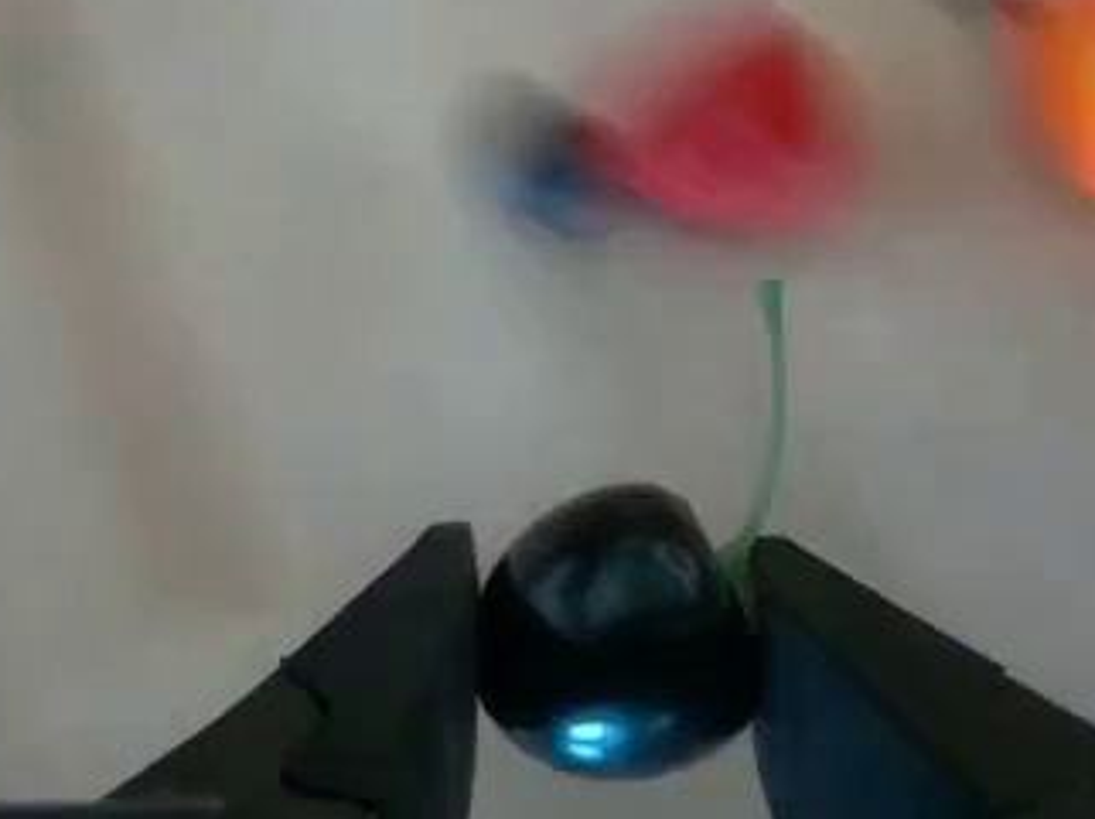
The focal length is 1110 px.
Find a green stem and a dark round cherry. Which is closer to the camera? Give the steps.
Green stem: at (779, 400), depth ≈ 13.5 cm
Dark round cherry: at (608, 629), depth ≈ 9.2 cm
Compare the depths: 9.2 < 13.5
Closer to the camera: dark round cherry
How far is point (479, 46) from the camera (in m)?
0.15
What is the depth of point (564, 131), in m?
0.14
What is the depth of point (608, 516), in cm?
9.9
